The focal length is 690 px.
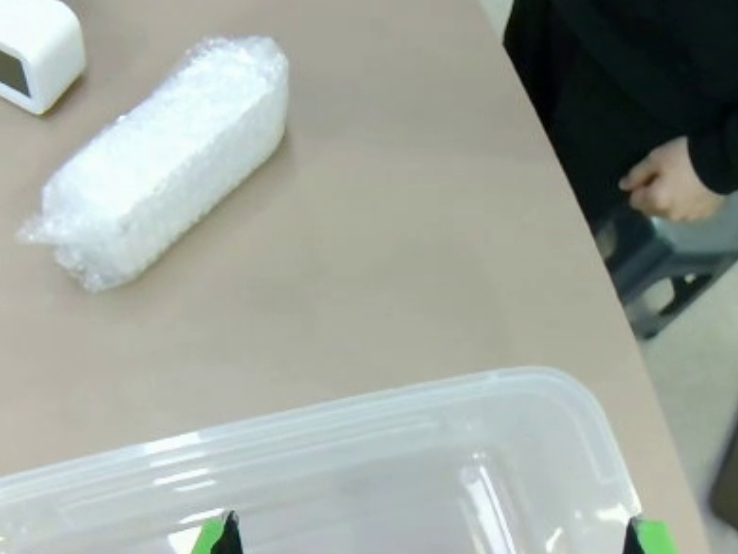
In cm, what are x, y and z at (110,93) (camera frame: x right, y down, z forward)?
(-18.2, -13.1, 45.3)

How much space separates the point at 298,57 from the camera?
1.615 feet

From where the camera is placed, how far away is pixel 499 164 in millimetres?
485

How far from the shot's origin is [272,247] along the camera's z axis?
42.6 centimetres

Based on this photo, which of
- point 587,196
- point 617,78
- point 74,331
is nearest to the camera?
point 74,331

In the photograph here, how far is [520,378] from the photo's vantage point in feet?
1.003

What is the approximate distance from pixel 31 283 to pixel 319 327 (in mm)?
181

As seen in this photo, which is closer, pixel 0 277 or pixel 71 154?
pixel 0 277

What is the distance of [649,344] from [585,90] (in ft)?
3.274

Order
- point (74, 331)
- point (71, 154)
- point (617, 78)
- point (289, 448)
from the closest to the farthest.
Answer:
point (289, 448) → point (74, 331) → point (71, 154) → point (617, 78)

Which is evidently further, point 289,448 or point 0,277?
point 0,277

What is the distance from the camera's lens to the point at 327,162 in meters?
0.459

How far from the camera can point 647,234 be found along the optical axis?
1.066 metres

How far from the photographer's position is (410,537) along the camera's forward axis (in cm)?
36.8

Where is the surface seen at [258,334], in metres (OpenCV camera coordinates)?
(-0.065, 0.034, 0.402)

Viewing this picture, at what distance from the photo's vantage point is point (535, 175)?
0.487 m

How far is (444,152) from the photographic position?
48.0 centimetres

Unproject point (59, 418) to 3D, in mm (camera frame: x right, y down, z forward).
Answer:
(-177, 78, 360)

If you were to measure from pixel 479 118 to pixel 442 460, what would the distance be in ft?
0.830

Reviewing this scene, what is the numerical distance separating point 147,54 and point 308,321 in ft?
0.781

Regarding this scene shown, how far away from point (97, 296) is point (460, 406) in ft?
0.745

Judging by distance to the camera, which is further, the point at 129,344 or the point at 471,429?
the point at 129,344

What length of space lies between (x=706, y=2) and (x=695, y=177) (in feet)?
0.554
